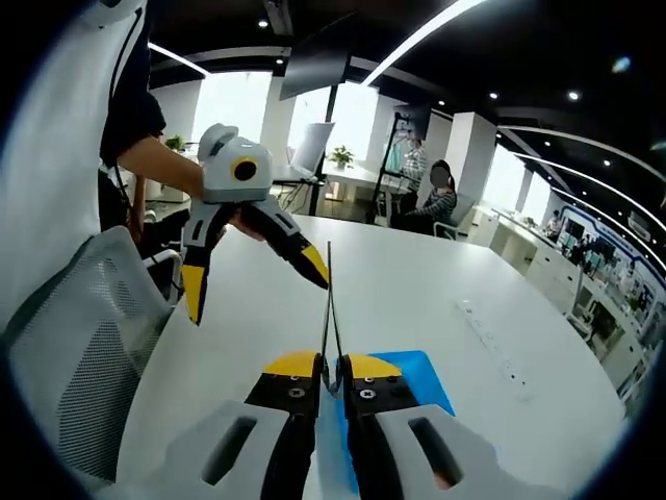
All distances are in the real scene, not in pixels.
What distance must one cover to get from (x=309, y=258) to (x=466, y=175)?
14.333 ft

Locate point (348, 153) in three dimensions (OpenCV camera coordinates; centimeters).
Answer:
(21.0, -150.3, 304.2)

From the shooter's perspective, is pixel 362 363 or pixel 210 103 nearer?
pixel 362 363

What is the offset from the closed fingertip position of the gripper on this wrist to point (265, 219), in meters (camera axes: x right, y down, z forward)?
(-0.080, -0.101, 0.111)

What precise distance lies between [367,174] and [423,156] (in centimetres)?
86.0

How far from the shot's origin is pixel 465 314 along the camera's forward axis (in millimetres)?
423

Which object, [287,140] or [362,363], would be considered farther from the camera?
[287,140]

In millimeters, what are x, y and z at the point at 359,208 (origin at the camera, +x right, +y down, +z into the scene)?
(365, -651, 3091)

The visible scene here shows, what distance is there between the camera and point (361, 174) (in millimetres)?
2611

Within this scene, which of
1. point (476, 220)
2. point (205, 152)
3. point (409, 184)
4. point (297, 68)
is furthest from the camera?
point (476, 220)

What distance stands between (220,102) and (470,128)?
16.002 ft

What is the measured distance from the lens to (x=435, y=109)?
362.8cm

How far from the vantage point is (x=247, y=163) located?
0.611ft

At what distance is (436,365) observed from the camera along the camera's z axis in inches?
11.45

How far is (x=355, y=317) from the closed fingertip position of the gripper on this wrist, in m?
0.25

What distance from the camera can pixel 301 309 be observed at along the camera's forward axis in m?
0.36

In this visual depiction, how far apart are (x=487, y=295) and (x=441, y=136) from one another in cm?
461.6

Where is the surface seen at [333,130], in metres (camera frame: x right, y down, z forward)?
(-0.002, -0.477, 0.755)

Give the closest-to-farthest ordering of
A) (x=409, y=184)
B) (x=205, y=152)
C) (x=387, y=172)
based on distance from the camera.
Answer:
(x=205, y=152) < (x=387, y=172) < (x=409, y=184)

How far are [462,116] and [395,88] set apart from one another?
1.45 metres

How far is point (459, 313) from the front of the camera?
16.78 inches

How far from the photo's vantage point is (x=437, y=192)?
2.05 meters

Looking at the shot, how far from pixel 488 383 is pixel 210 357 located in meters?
0.43

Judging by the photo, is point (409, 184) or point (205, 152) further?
point (409, 184)

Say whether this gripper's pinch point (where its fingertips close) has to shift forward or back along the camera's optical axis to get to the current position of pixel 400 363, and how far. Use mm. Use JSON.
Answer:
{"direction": "forward", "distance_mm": 125}

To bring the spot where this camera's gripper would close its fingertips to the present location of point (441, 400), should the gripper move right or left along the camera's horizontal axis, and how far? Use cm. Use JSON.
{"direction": "right", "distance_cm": 12.0}

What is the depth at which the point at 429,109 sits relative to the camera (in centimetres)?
139.2
